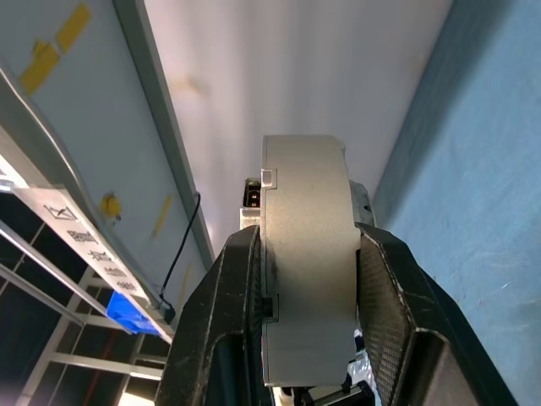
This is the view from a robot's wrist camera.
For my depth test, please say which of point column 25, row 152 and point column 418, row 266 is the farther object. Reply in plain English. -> Point column 25, row 152 is further.
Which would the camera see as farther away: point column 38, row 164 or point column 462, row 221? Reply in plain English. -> It's point column 462, row 221.
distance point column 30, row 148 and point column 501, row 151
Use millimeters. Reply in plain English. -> I'd say 368 mm.
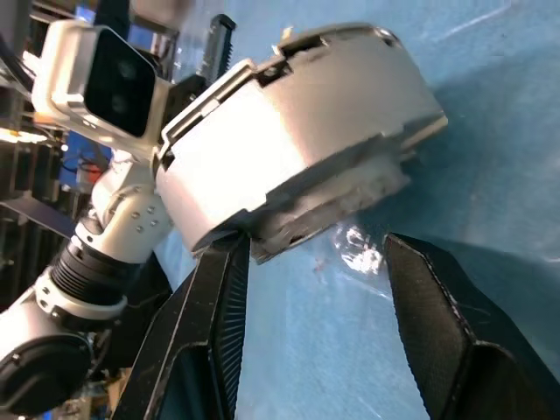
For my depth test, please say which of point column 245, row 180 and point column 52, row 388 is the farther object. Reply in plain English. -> Point column 52, row 388 is further.
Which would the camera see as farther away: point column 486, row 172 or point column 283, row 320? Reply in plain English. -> It's point column 283, row 320.
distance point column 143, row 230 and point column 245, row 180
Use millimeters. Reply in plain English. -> I'd say 186 mm.
